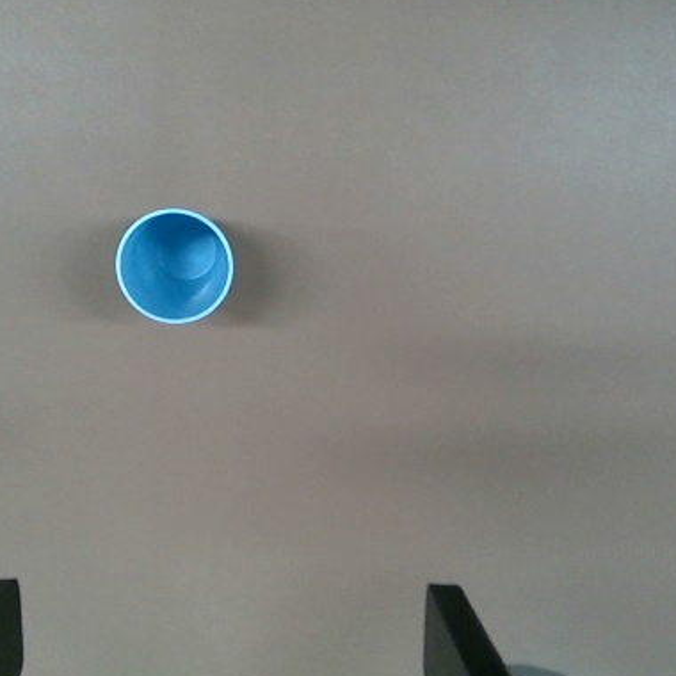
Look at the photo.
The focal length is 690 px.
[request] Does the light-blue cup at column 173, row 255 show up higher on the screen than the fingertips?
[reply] Yep.
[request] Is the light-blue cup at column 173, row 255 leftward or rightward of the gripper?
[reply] left
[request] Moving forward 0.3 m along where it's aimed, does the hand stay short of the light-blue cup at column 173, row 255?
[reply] Yep.
